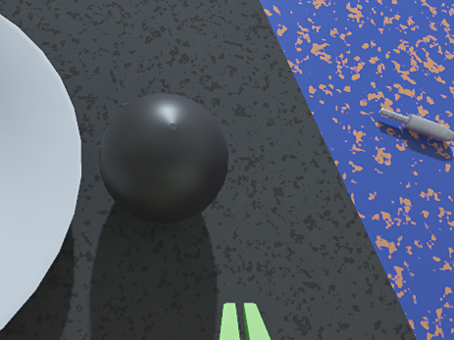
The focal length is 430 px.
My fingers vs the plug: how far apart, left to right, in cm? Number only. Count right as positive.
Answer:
11.8
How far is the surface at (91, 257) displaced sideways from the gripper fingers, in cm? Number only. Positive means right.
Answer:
-6.3
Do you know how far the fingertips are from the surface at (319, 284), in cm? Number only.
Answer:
8.9
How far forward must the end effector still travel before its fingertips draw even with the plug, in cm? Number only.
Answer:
14.2
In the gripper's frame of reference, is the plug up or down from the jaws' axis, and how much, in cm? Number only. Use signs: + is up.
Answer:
3.0
